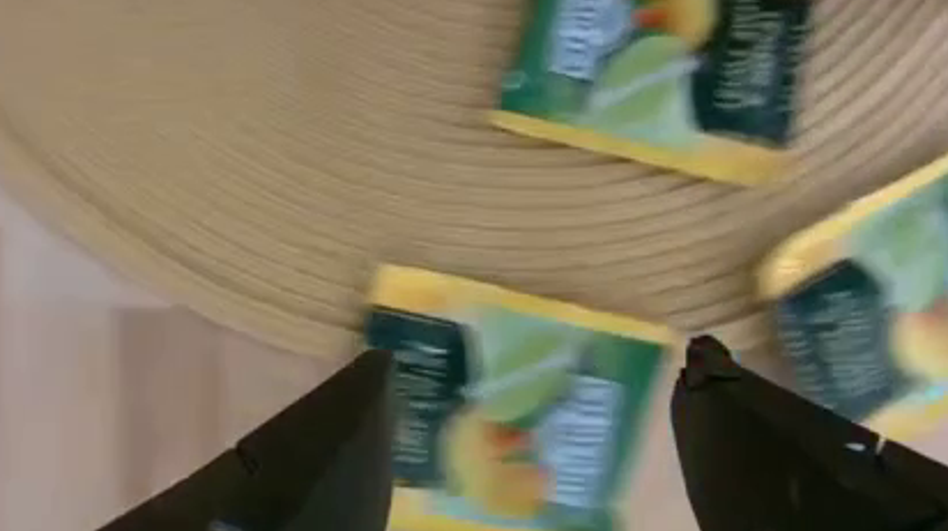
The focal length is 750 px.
Taking the top-left corner as the origin, which would have the minimum y pixel coordinate, the green sachet at <507, 435> or the disc at <162, 106>? -> the disc
If someone pokes the right side of the green sachet at <507, 435> from the camera's perspective, does it slide farther or closer with respect to the disc at <162, 106>? -> closer
If a robot asked for the item further left, in the camera's view, chose wrongly, which did it take, the green sachet at <507, 435> or the disc at <162, 106>? -> the green sachet
